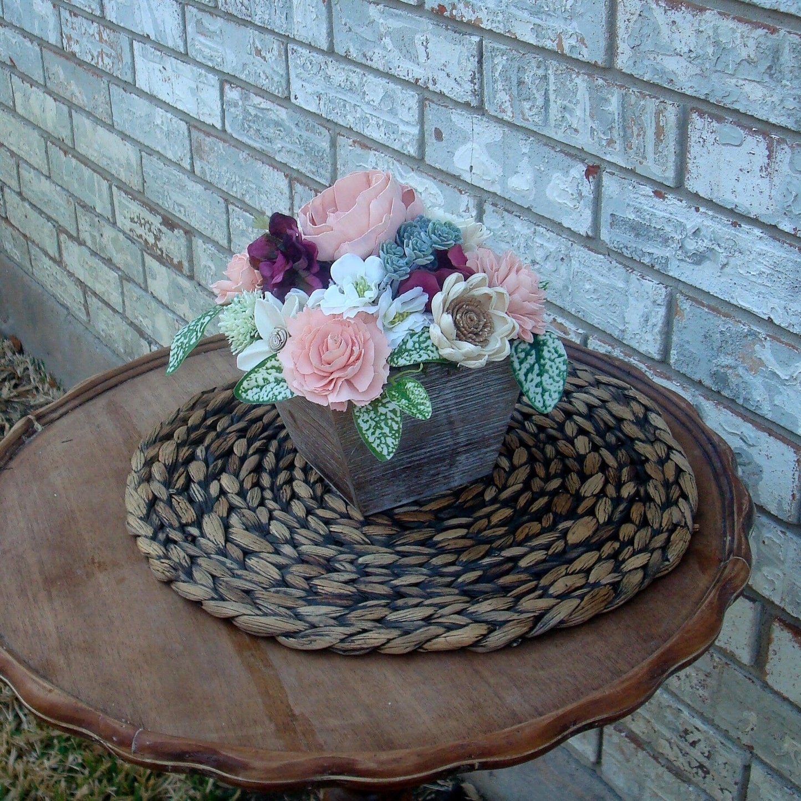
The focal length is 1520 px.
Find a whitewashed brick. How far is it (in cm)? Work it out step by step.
Pixel: (585, 111)
Opposite edges: (484, 67), (679, 151)
Apparent span = √((679 - 484)² + (151 - 67)²) = 212 px
Physical span ≈ 18.0 cm
Distance = focal length · physical span / apparent span = 1520 · 18.0 / 212 = 129.1 cm
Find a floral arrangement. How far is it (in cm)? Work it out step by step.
Pixel: (375, 307)
Opposite edges: (192, 320), (541, 317)
Apparent span = √((541 - 192)² + (320 - 317)²) = 349 px
Physical span ≈ 23.7 cm
Distance = focal length · physical span / apparent span = 1520 · 23.7 / 349 = 103.2 cm
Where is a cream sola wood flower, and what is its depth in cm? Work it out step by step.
Pixel: (472, 321)
Opposite edges: (457, 273), (484, 363)
Apparent span = √((484 - 457)² + (363 - 273)²) = 94 px
Physical span ≈ 6.4 cm
Distance = focal length · physical span / apparent span = 1520 · 6.4 / 94 = 103.5 cm
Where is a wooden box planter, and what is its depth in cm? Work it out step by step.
Pixel: (421, 441)
Opposite edges: (311, 463), (510, 412)
Apparent span = √((510 - 311)² + (463 - 412)²) = 205 px
Physical span ≈ 14.8 cm
Distance = focal length · physical span / apparent span = 1520 · 14.8 / 205 = 109.7 cm
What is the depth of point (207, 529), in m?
1.086
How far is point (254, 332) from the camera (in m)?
1.057
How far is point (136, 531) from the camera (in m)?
1.101
